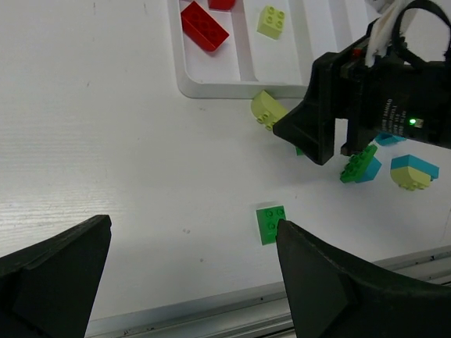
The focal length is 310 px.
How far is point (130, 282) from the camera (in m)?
0.350
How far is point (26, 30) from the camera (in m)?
0.351
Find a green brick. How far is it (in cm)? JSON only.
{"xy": [269, 216], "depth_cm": 39.4}
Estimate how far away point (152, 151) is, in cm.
37.7
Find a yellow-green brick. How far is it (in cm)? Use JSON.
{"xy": [270, 23], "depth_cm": 43.0}
